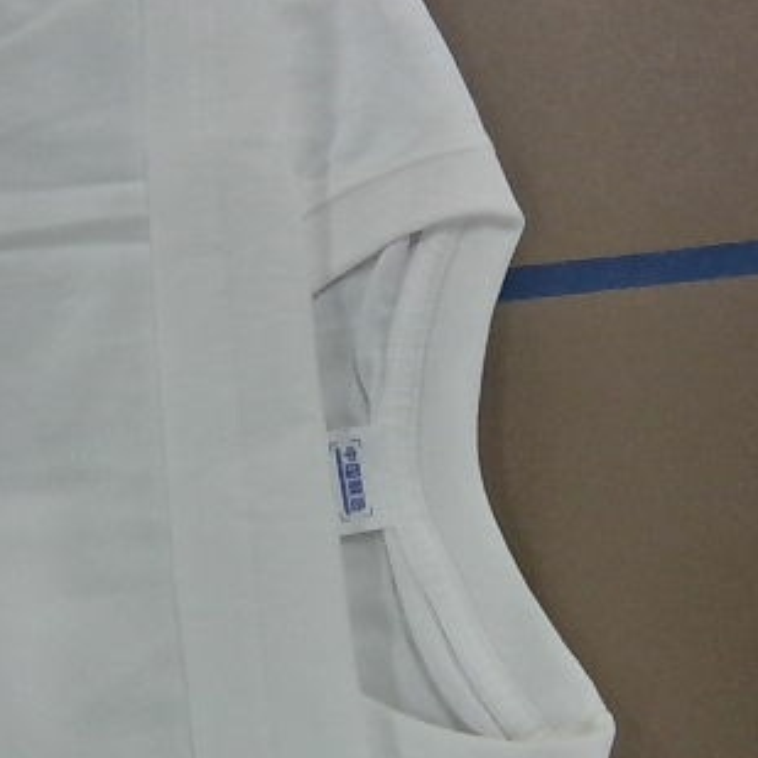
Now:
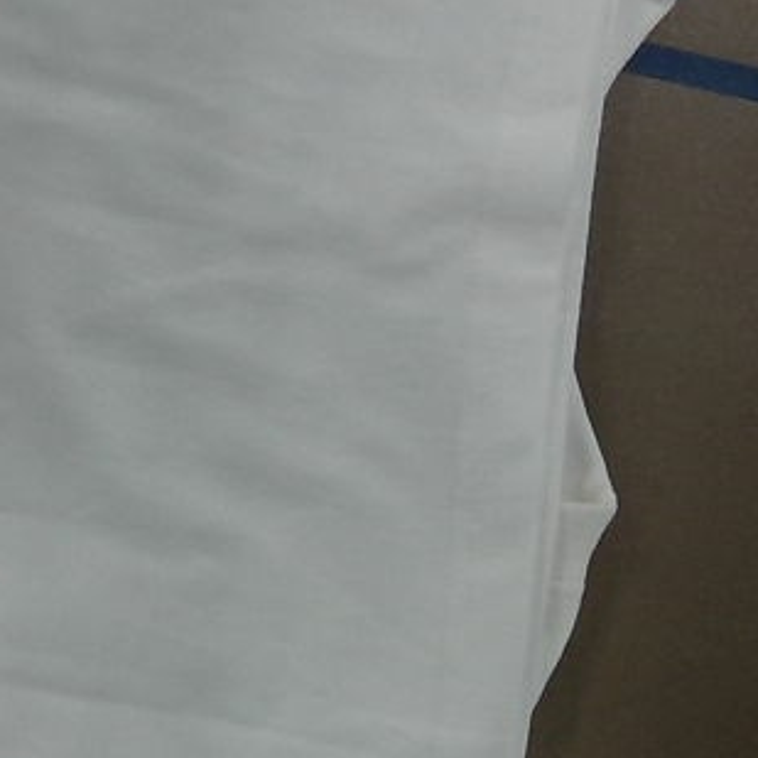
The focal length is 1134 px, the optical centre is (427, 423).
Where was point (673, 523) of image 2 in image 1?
[676, 723]
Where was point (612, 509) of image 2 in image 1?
[607, 734]
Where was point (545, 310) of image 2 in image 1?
[494, 558]
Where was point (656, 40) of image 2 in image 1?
[517, 263]
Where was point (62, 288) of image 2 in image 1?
[53, 685]
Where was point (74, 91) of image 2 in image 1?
[8, 500]
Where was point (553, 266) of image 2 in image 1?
[487, 514]
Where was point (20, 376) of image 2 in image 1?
out of view
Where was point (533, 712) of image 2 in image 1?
out of view
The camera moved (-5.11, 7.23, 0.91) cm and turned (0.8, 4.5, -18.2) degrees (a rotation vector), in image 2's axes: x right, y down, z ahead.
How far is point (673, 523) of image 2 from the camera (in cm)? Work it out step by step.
Same point in image 1: (676, 723)
Lens distortion: small
Corrected for the turn = (676, 723) rotated by (-0.8, -4.5, 18.2) degrees = (479, 785)
Disparity in y = 785 - 523 = 262 px
Pixels from centre = 785 - 423 = 362 px
Depth = (focal length * move down - pixels from centre * move ahead) / disparity = (1134 * 7.23 - 362 * 0.91) / 262 = (8198.82 - 329.42) / 262 = 7869.4 / 262 = 30.0 cm
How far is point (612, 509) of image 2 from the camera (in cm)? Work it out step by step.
Same point in image 1: (607, 734)
Lens distortion: small
Corrected for the turn = (607, 734) rotated by (-0.8, -4.5, 18.2) degrees = (411, 776)
Disparity in y = 776 - 509 = 267 px
Pixels from centre = 776 - 423 = 353 px
Depth = (focal length * move down - pixels from centre * move ahead) / disparity = (1134 * 7.23 - 353 * 0.91) / 267 = (8198.82 - 321.23) / 267 = 7877.59 / 267 = 29.5 cm
